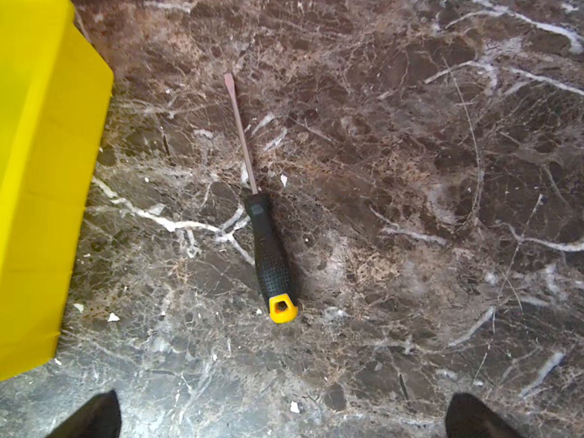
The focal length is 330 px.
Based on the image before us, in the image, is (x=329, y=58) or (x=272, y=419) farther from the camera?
(x=329, y=58)

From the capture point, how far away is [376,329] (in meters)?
0.244

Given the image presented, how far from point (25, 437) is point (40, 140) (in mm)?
201

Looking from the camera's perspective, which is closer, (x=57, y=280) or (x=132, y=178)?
(x=57, y=280)

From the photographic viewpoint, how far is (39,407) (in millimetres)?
238

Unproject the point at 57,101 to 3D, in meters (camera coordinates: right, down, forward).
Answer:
(-0.149, -0.069, 0.205)

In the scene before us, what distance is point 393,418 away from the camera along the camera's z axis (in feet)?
0.775

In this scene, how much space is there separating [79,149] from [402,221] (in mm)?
243

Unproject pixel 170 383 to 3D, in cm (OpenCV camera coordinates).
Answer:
(-8.9, 11.2, 23.9)

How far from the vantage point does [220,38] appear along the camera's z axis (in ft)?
0.900

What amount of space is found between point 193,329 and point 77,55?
0.639 ft

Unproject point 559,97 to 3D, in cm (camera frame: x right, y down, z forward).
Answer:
(20.6, -8.8, 26.5)

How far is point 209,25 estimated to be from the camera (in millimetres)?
276

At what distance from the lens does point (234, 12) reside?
0.909 feet

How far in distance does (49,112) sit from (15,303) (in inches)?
4.36

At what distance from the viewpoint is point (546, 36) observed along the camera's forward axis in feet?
0.891

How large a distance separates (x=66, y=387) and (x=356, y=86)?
1.007ft

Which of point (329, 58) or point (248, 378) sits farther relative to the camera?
point (329, 58)

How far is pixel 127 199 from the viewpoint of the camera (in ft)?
0.846

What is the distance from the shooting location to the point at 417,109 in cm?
26.5

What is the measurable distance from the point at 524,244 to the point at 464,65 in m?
0.137
